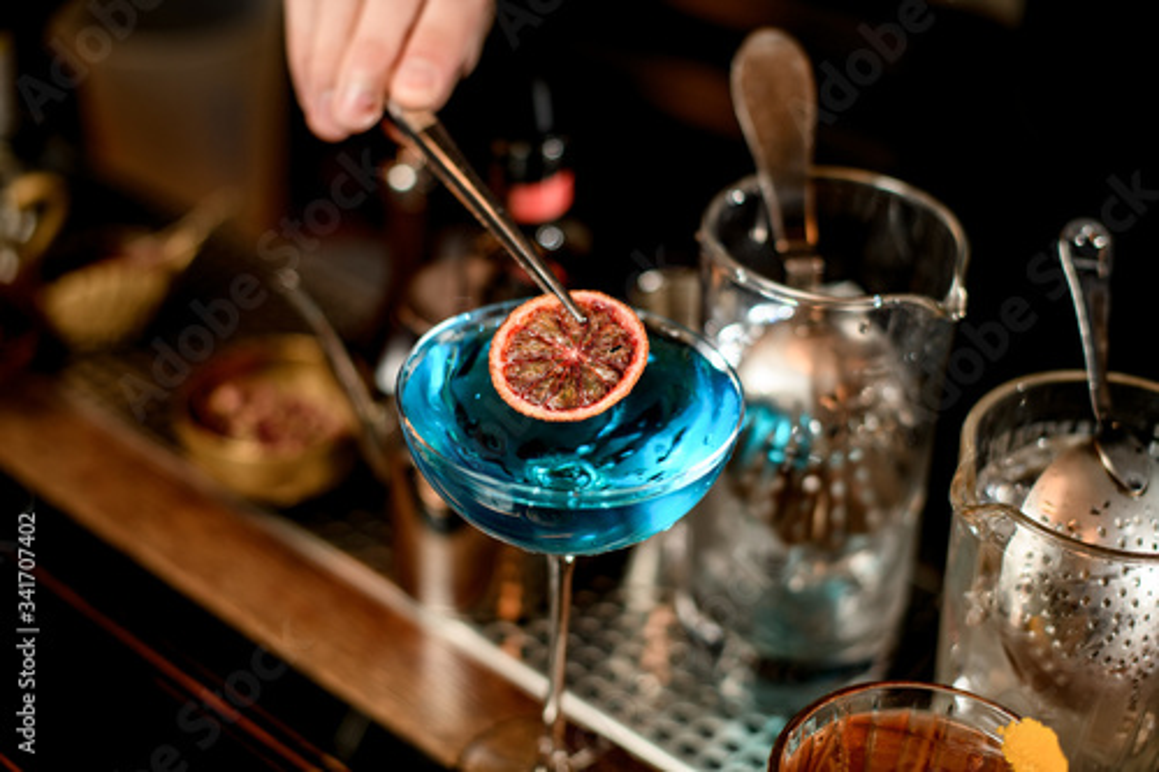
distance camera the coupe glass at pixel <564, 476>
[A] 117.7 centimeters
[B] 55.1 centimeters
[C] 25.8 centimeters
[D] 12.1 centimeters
B
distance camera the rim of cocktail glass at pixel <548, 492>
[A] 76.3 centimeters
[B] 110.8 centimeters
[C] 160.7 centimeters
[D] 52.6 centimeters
D
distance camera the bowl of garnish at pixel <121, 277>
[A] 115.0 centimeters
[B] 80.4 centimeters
B
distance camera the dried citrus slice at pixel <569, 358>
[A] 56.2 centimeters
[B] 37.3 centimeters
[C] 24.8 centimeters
A
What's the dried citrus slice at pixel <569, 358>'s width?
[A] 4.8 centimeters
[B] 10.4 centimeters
A
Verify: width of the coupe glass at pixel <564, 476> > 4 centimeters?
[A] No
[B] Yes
B
